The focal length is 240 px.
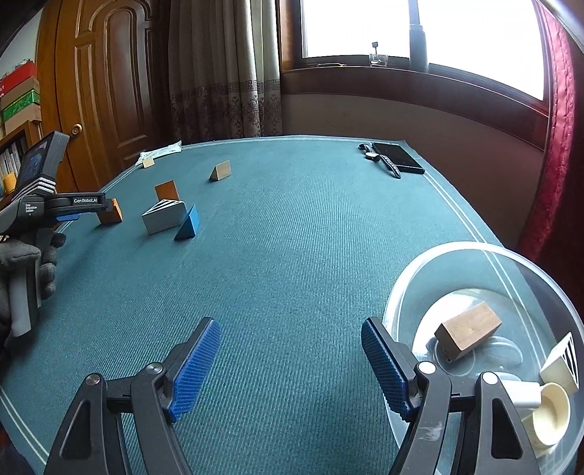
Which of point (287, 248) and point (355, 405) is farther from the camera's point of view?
point (287, 248)

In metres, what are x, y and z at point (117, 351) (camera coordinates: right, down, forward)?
(-0.142, 0.088, 0.136)

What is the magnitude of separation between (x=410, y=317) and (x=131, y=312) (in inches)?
9.17

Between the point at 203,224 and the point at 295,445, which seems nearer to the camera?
the point at 295,445

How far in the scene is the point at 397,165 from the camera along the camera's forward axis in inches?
15.55

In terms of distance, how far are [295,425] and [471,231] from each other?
29.6 cm

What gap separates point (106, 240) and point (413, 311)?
377mm

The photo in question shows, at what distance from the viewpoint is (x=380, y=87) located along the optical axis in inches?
24.94

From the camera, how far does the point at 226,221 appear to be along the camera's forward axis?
0.277 metres

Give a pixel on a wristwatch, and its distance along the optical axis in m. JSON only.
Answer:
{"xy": [379, 158], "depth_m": 0.438}

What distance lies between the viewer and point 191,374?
7.4 cm

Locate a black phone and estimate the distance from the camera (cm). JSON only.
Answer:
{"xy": [398, 158], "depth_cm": 43.0}

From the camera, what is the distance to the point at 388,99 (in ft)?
2.096

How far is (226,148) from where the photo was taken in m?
0.553

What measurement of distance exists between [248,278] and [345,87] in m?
0.808

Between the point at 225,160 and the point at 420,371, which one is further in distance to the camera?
the point at 225,160

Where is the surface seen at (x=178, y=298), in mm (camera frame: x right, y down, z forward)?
(-99, 51, 183)

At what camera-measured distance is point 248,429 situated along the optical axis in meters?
0.100

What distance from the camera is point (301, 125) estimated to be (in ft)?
3.034
